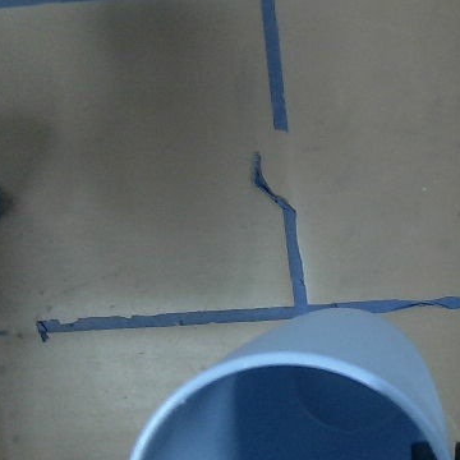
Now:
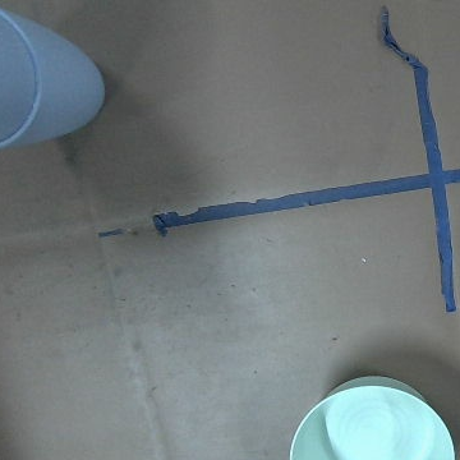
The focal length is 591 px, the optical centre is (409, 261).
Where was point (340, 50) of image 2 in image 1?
[216, 188]
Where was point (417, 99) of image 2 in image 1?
[285, 237]
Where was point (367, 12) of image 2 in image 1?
[242, 156]
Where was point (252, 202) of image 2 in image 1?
[127, 317]
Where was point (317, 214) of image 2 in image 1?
[187, 333]
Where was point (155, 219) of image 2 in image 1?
[38, 324]
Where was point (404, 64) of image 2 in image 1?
[274, 205]
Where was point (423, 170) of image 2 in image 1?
[289, 302]
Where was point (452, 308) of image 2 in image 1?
hidden
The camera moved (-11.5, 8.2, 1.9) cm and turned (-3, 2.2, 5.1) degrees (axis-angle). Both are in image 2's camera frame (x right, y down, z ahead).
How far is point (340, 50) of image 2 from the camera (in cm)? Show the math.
Match in image 1: (216, 188)
Lens distortion: small
With the camera's turn undone = (216, 188) rotated by (3, -2.2, -5.1) degrees = (182, 174)
Parallax in x = 182 - 340 = -158 px
Pixels from centre = 182 - 409 = -227 px
Depth = (focal length · move right - pixels from centre · move ahead) / parallax = (591 · (-11.5) - (-227) · 1.9) / (-158) = (-6796.5 - (-431.3)) / (-158) = -6365.2 / (-158) = 40.3 cm
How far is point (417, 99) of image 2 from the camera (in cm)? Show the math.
Match in image 1: (285, 237)
Lens distortion: small
With the camera's turn undone = (285, 237) rotated by (3, -2.2, -5.1) degrees = (258, 218)
Parallax in x = 258 - 417 = -159 px
Pixels from centre = 258 - 409 = -151 px
Depth = (focal length · move right - pixels from centre · move ahead) / parallax = (591 · (-11.5) - (-151) · 1.9) / (-159) = (-6796.5 - (-286.9)) / (-159) = -6509.6 / (-159) = 40.9 cm
